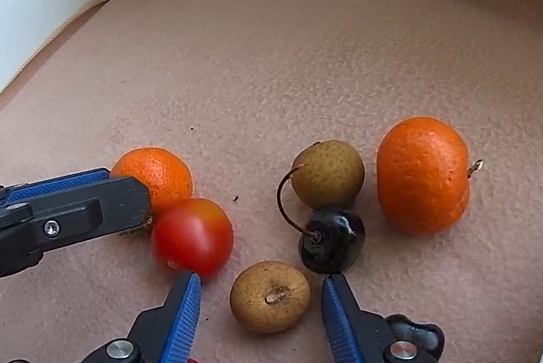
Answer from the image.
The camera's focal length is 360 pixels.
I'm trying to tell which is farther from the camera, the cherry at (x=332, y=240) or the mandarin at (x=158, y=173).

The mandarin, I'd say.

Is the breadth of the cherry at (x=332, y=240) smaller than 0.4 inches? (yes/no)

no

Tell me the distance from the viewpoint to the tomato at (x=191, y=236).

The depth is 12.6 centimeters.

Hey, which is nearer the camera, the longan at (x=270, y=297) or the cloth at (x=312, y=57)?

It's the longan.

